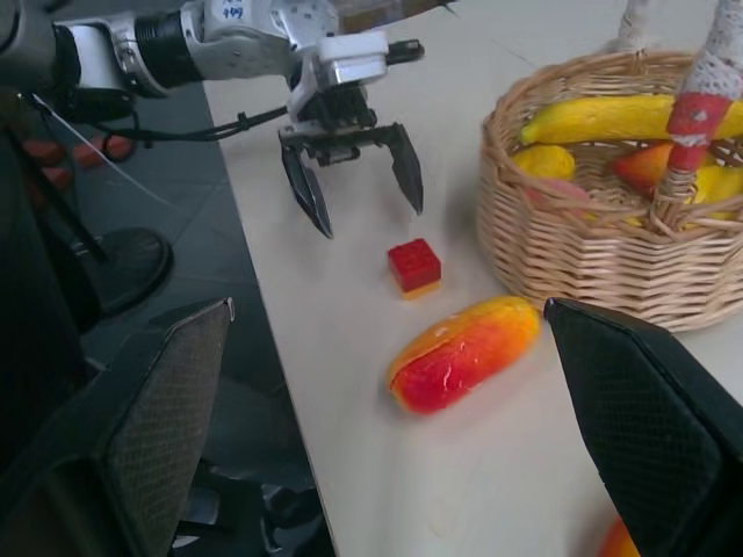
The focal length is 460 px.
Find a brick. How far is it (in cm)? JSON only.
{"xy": [415, 268], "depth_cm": 32.6}
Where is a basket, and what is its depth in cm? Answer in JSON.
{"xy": [603, 261], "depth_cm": 25.8}
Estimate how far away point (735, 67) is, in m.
0.194
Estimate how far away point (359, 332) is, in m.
0.327
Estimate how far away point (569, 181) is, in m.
0.366
